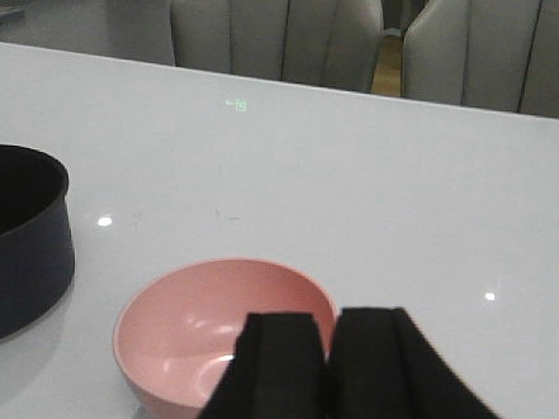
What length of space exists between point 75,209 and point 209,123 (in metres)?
0.240

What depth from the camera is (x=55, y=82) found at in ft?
3.010

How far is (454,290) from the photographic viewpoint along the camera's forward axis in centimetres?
50.3

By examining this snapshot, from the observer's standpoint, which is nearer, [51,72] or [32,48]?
[51,72]

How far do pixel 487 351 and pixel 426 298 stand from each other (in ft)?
0.220

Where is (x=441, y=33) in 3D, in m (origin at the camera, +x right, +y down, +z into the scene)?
(0.301, -0.327, 1.138)

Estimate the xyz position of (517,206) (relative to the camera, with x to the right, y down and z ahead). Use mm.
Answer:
(239, -2, 616)

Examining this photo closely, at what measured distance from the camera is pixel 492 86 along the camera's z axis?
46.60 inches

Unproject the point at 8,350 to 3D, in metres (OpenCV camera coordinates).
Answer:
(-0.188, 0.097, 0.451)

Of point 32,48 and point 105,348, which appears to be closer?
point 105,348

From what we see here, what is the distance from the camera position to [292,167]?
27.15 inches

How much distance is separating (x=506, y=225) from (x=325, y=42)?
79.6 cm

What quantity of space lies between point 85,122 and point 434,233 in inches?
18.40

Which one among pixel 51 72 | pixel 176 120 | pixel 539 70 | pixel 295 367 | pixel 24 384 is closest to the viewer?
pixel 295 367

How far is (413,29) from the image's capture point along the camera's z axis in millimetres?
1130

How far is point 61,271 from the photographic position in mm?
487

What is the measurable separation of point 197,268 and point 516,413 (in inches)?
9.04

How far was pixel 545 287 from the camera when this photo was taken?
0.505m

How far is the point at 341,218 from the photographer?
1.964ft

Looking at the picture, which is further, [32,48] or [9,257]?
[32,48]

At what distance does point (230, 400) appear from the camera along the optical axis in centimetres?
8.7

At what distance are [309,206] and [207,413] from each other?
535mm

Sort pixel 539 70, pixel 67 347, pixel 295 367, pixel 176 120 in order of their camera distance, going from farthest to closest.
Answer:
pixel 539 70 > pixel 176 120 > pixel 67 347 > pixel 295 367
